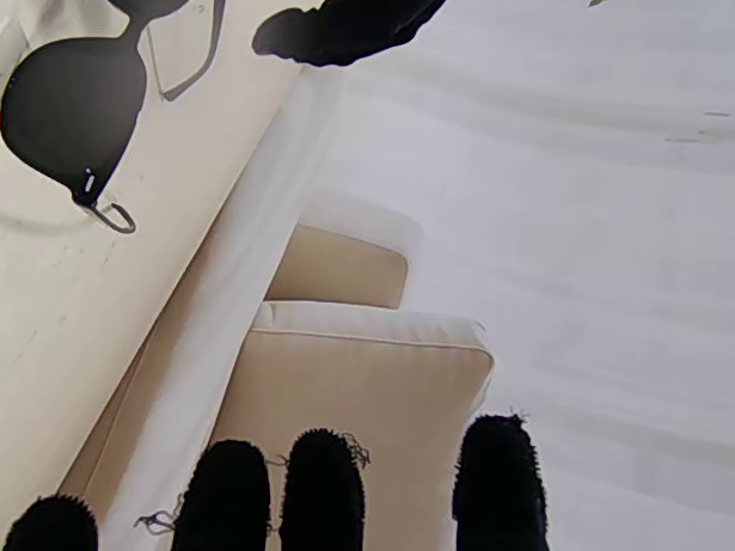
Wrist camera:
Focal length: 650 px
- Camera distance of the surface at [365, 227]?
- ~0.652 meters
- camera to the surface at [729, 16] longer than camera to the surface at [271, 208]? (yes/no)
- yes
- What's the range from the camera to the surface at [319, 353]?
- ~0.556 meters
- Please report the distance between the lens and the surface at [18, 209].
- ~0.282 meters
- How far does the surface at [625, 184] lie from the point of view of this shot?
- ~0.707 meters
- Estimate the camera's range to the surface at [668, 69].
- ~0.780 meters
